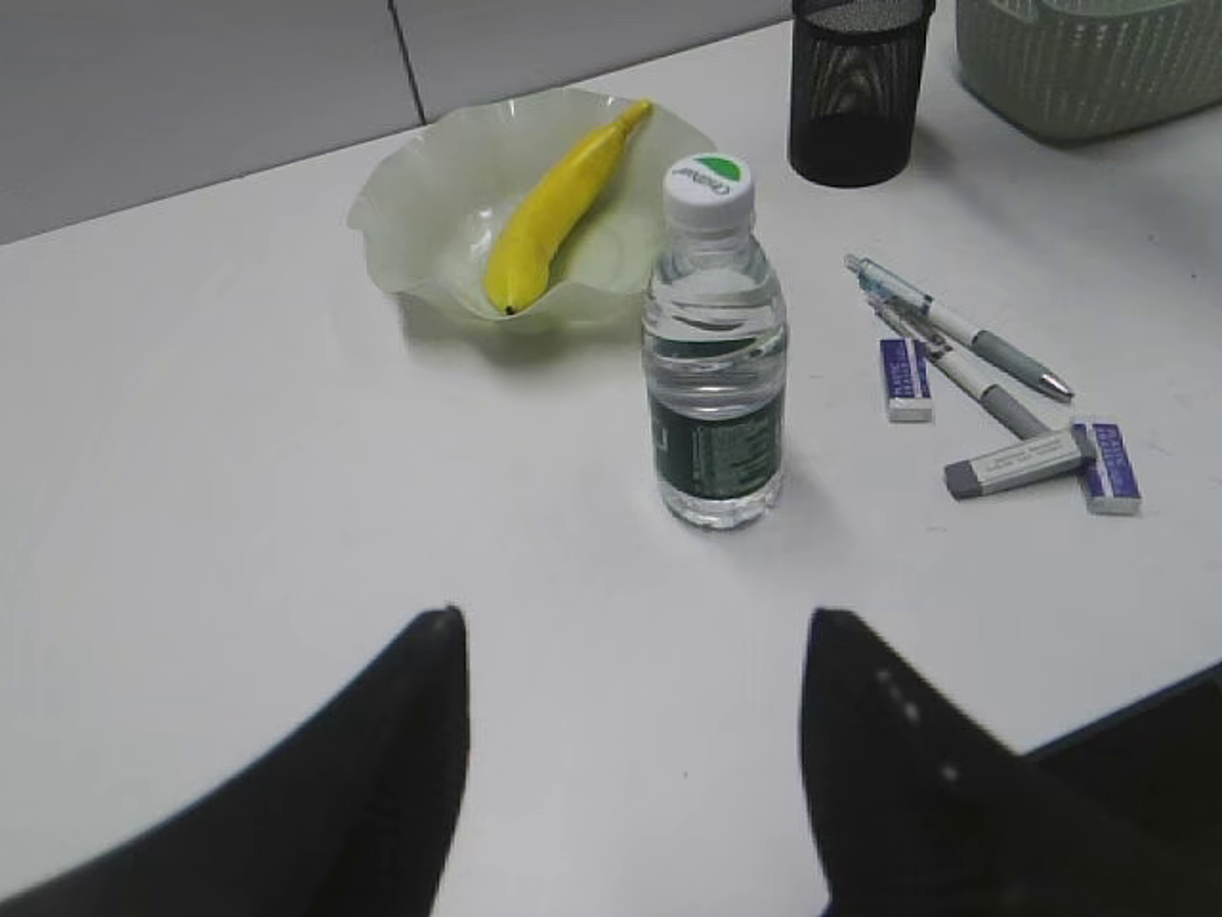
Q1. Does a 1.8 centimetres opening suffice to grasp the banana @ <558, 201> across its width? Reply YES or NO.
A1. NO

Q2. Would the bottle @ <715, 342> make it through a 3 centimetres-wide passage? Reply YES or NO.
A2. NO

